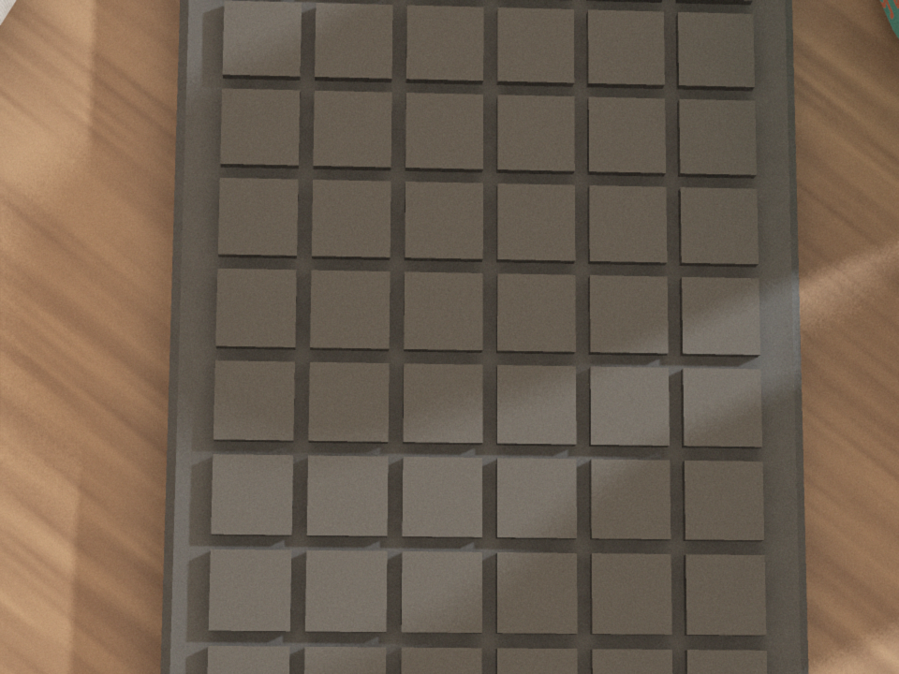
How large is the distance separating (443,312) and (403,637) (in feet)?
0.217

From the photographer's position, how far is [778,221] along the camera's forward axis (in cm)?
46.5

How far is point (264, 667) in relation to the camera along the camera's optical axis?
1.437ft

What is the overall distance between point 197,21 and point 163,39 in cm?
1.6

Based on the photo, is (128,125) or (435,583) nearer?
(435,583)

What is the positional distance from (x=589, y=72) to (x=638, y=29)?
0.014 metres

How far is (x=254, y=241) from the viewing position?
0.454m

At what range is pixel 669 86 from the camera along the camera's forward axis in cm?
46.9

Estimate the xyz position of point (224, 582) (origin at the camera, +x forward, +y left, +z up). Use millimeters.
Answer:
(441, 45, -49)

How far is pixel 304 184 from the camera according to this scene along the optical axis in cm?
46.0

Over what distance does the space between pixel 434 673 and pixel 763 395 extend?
88mm

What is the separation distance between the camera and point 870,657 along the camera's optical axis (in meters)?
0.463

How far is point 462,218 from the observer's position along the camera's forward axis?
457mm

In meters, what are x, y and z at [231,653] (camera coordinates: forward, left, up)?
(0.438, 0.043, -0.062)

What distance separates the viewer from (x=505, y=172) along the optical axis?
0.462 metres

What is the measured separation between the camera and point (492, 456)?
45.2 cm

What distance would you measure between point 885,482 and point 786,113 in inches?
3.17

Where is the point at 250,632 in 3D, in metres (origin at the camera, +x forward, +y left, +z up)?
(0.442, 0.039, -0.059)

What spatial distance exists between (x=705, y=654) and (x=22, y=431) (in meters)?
0.147
